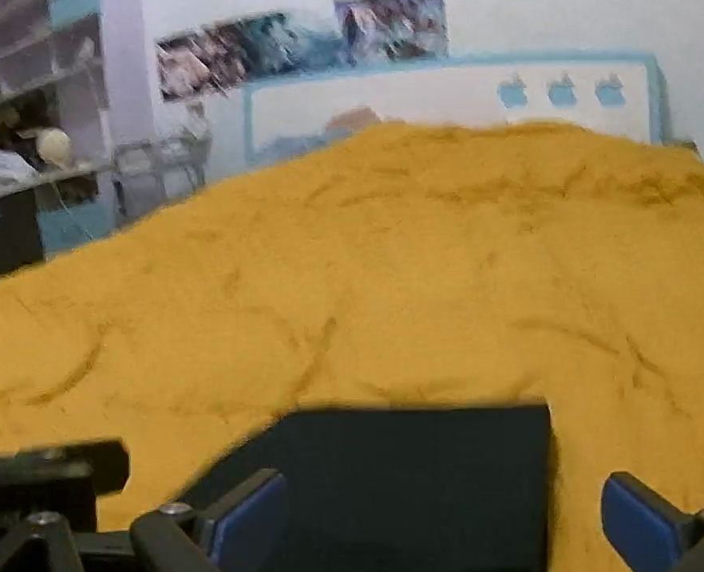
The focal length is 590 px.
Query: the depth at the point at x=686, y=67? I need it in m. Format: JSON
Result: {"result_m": 1.80}
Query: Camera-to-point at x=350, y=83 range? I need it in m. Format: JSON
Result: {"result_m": 2.18}
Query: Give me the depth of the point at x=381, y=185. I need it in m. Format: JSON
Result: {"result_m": 1.60}
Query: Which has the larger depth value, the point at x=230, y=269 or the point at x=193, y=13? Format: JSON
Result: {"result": "point at x=193, y=13"}
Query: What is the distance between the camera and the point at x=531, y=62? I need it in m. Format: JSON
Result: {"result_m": 1.94}
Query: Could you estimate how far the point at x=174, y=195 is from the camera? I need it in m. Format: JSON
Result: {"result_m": 2.36}
